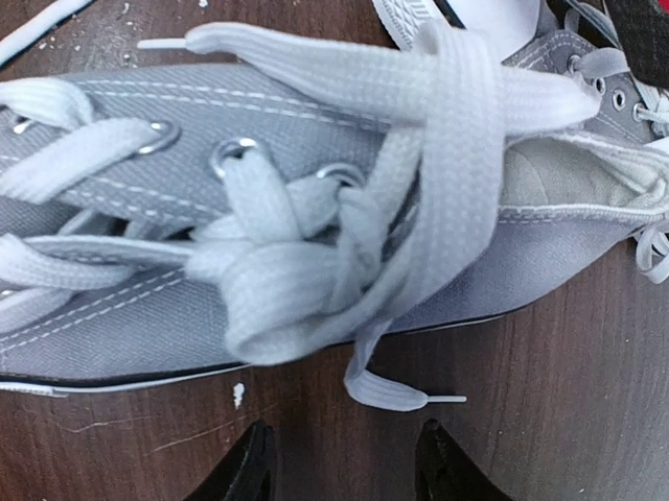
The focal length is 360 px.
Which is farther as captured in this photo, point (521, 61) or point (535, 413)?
point (535, 413)

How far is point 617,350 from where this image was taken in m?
0.16

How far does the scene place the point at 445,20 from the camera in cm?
9.1

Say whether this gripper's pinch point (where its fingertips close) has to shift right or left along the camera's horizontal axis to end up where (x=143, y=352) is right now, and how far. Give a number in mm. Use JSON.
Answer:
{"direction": "left", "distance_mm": 47}

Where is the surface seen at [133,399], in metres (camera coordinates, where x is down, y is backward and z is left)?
(0.050, -0.096, 0.068)

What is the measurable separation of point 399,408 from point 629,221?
0.10m

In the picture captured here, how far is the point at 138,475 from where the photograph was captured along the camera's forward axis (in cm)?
9.5

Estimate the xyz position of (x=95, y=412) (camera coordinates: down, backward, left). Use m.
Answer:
(0.056, -0.092, 0.083)

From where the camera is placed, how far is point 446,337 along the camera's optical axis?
0.13 meters

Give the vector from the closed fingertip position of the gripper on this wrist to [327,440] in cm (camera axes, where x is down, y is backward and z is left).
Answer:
(1.5, -2.2, 0.6)

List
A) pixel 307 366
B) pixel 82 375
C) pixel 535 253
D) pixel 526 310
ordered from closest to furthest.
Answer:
pixel 82 375, pixel 535 253, pixel 307 366, pixel 526 310

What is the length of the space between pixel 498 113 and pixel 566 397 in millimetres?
176

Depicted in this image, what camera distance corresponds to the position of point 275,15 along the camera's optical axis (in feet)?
0.36

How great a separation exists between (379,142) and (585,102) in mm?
47

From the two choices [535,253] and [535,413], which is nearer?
[535,253]

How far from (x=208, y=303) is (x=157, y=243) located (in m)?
0.03

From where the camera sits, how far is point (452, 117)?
4.0 centimetres

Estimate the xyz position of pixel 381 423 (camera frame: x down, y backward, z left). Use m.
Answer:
(0.065, -0.120, -0.015)

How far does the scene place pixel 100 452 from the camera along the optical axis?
0.300 ft

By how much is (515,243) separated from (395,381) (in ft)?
0.22

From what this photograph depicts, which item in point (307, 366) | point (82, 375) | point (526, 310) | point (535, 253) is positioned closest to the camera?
point (82, 375)

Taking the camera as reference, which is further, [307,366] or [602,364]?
[602,364]

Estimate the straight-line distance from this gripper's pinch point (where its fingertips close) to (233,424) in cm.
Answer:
4.0

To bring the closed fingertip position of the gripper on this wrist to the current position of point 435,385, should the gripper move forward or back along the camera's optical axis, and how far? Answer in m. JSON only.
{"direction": "forward", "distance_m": 0.034}

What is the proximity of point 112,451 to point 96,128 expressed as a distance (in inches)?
4.34

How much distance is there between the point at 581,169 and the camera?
0.10 m

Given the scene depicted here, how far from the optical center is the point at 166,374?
7.7 cm
